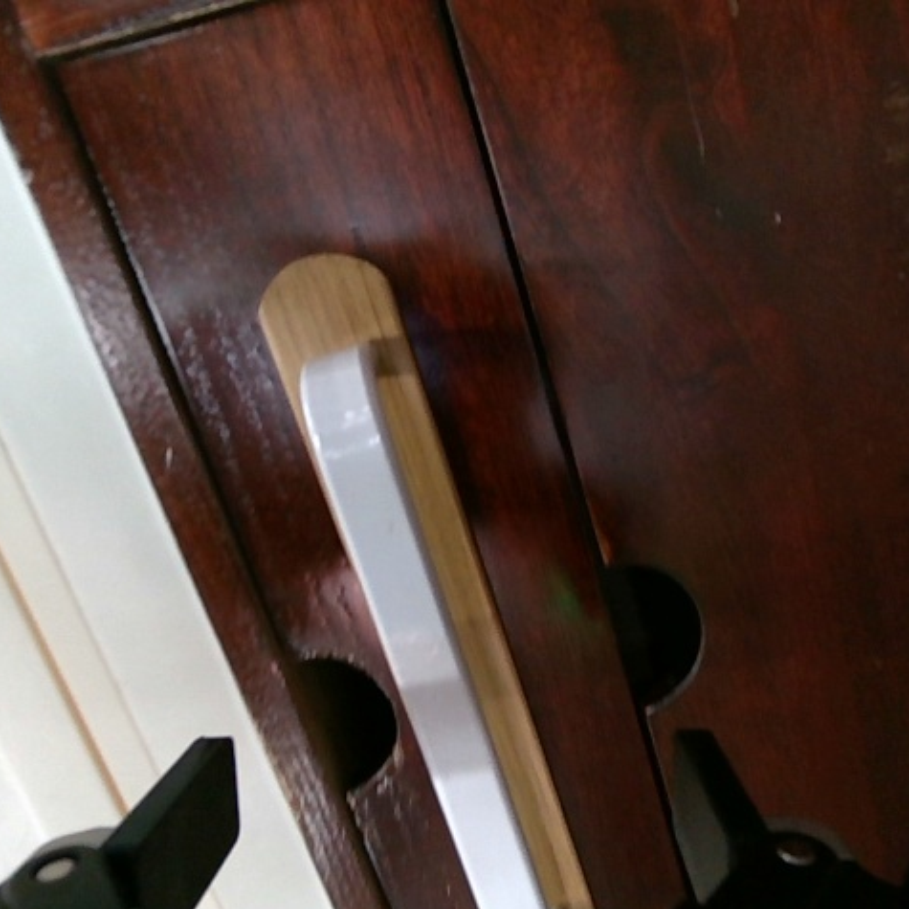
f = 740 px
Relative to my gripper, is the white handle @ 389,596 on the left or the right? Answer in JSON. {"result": "left"}
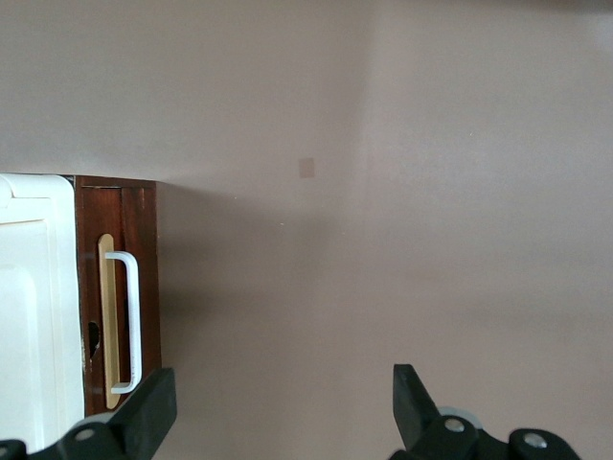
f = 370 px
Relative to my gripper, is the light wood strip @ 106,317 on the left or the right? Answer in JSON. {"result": "left"}
